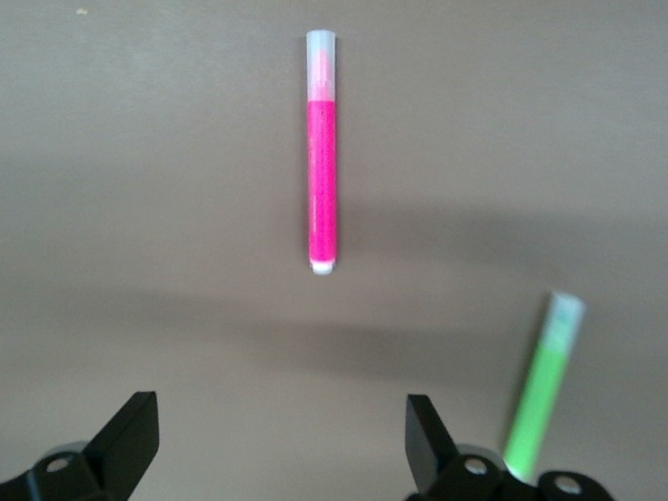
**Question:** So in this frame, is the light green pen at (565, 311) off to the left or the right of the gripper?
A) left B) right
**Answer:** B)

**Question:** For horizontal alignment with the stationary gripper, must the magenta pen at (320, 41) be moved to the left?
A) Yes B) No
**Answer:** A)

**Question:** Toward the light green pen at (565, 311) in the image: is the magenta pen at (320, 41) moved up or down?
A) down B) up
**Answer:** A)

